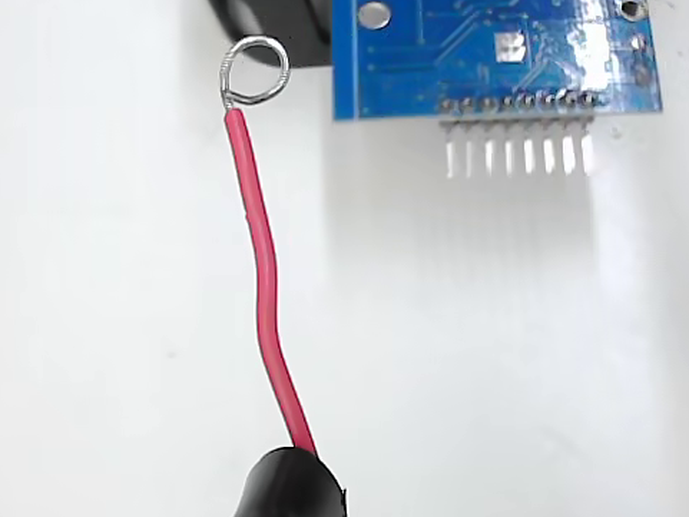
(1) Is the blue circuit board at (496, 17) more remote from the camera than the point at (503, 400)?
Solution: no
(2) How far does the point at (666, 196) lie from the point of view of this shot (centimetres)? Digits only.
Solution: 32.4
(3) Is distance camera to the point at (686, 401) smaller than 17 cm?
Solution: no
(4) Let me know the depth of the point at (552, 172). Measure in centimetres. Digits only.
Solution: 33.2
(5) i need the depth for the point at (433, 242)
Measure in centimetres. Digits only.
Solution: 33.2
